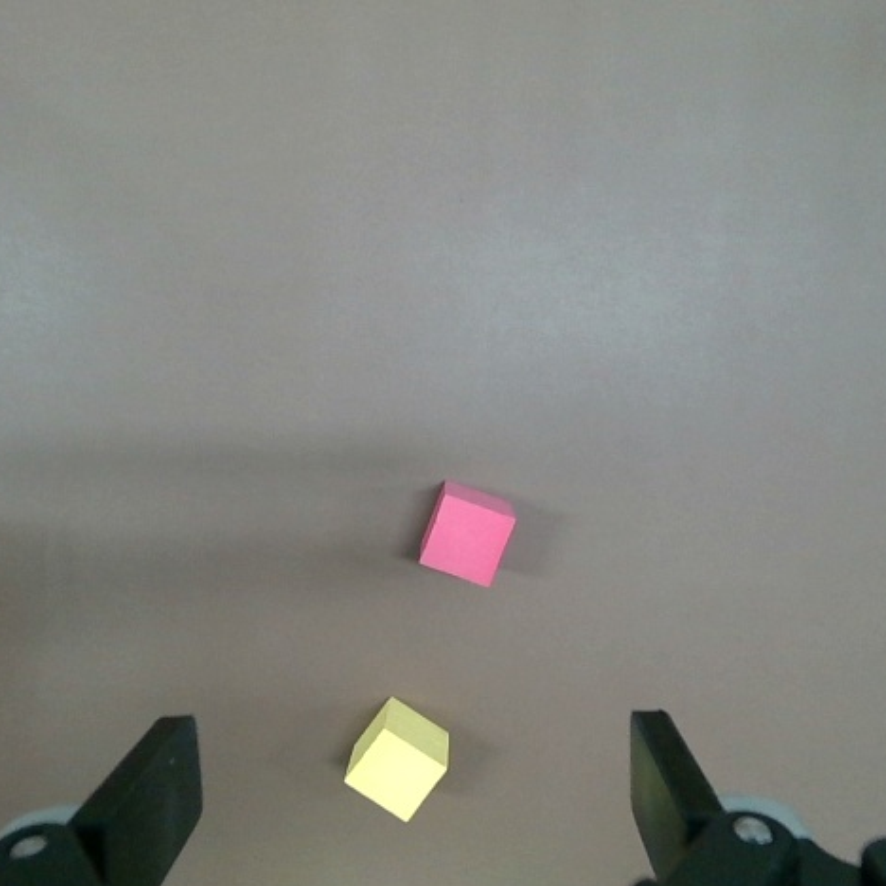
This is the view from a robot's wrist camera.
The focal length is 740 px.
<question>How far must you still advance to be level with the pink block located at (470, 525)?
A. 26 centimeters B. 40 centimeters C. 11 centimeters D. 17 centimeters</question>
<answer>B. 40 centimeters</answer>
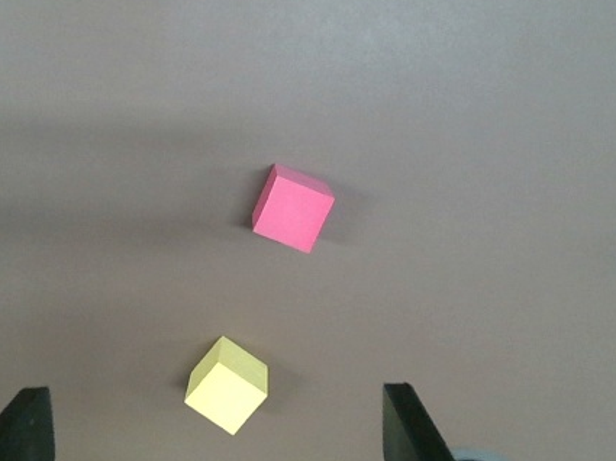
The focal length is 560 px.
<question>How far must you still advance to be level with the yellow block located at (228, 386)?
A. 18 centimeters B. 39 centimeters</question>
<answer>B. 39 centimeters</answer>
